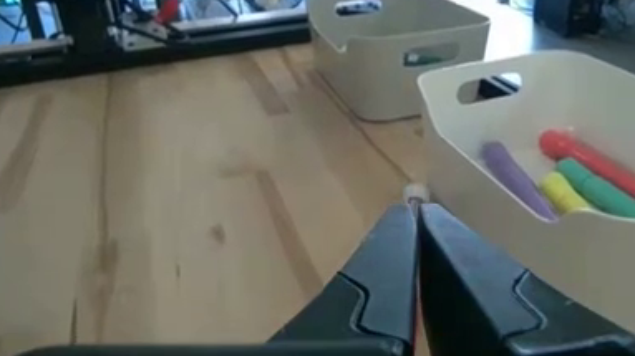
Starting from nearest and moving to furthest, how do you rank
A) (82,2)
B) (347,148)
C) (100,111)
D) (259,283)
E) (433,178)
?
(259,283) < (433,178) < (347,148) < (100,111) < (82,2)

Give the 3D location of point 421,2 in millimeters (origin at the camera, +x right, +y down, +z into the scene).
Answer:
(119, -201, 598)

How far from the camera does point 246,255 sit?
0.345 meters

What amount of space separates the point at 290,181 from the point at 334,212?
0.054 meters

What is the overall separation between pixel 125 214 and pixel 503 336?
1.204 ft

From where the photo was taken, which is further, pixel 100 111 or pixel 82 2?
pixel 82 2

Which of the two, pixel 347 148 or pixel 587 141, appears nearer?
pixel 587 141

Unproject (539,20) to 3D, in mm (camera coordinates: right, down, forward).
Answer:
(1487, -1053, 3431)

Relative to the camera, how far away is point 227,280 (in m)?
0.327

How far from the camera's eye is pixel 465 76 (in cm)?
38.0

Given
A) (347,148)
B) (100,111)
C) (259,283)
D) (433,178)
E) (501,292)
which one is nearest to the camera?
(501,292)

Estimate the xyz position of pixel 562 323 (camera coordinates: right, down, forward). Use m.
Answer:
(0.028, 0.017, 0.060)

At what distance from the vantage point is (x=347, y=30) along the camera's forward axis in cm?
61.5

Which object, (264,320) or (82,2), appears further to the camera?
(82,2)

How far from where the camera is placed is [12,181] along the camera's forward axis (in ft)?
1.457

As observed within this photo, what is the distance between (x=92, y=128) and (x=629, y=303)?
461 millimetres

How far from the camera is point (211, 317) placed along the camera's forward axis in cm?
30.4

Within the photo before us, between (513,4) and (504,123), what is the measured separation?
3.910 metres

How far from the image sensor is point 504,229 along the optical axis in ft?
0.942

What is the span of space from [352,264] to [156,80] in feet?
1.924

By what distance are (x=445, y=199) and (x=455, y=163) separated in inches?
1.54

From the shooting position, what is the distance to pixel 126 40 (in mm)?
681

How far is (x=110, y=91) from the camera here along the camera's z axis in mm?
600
